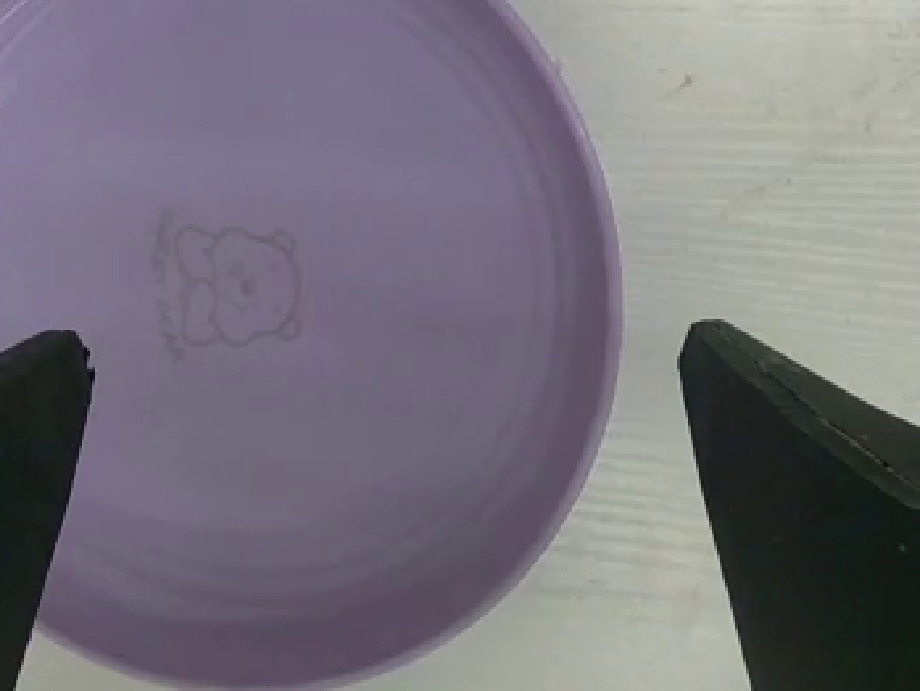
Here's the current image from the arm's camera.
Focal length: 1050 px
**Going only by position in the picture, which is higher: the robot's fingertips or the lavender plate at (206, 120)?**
The lavender plate at (206, 120)

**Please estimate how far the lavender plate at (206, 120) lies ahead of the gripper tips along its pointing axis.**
About 10.4 cm

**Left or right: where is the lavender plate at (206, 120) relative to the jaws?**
Left

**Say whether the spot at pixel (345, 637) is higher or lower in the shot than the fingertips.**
Lower

